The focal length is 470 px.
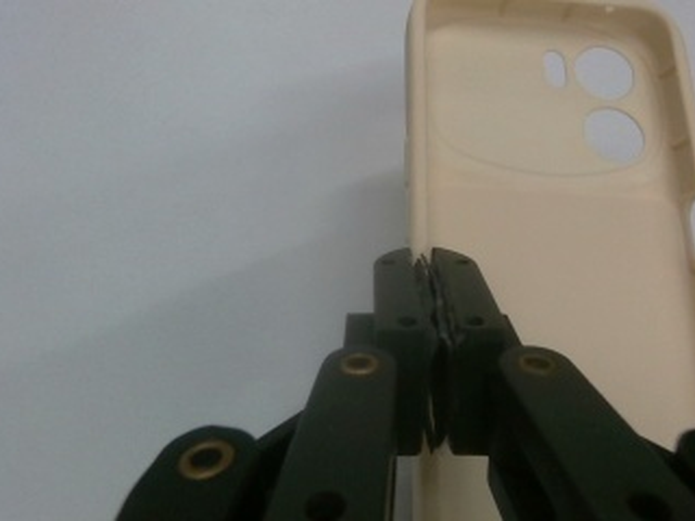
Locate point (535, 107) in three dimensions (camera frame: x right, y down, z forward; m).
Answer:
(0.050, -0.041, 0.123)

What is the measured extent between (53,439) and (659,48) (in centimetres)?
19.7

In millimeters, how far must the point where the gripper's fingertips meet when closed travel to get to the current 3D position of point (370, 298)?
46

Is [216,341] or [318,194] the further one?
[318,194]

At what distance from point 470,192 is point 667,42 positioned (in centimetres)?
7.2

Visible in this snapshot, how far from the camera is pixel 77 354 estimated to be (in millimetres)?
141

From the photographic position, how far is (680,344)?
10.4 cm

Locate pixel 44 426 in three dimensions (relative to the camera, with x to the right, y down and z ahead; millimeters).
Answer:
(-81, 45, 131)

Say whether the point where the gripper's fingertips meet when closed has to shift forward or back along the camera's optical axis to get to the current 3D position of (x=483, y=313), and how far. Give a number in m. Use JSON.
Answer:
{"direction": "back", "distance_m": 0.045}

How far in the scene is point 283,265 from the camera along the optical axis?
0.160m

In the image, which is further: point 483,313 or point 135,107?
point 135,107

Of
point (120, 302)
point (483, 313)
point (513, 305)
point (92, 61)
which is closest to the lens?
point (483, 313)

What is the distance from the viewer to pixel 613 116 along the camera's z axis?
0.124 m

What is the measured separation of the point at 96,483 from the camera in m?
0.126

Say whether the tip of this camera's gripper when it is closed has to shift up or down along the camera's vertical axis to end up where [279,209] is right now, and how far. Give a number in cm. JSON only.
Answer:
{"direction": "up", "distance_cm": 2.6}

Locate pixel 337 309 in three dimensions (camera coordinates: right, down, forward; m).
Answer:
(-0.003, 0.016, 0.154)

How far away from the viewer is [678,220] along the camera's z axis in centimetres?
11.4

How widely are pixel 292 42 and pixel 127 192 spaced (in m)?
0.101

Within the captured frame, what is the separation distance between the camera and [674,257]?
11.1cm

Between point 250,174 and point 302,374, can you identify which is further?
point 250,174

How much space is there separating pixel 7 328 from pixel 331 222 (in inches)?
4.04

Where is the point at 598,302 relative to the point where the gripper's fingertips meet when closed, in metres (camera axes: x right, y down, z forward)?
(0.042, 0.002, -0.006)

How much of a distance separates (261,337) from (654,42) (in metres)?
0.142

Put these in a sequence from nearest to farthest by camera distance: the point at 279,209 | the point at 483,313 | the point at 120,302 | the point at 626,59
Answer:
1. the point at 483,313
2. the point at 626,59
3. the point at 120,302
4. the point at 279,209

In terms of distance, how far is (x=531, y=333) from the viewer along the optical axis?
104 millimetres

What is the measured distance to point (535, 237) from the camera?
4.35 inches
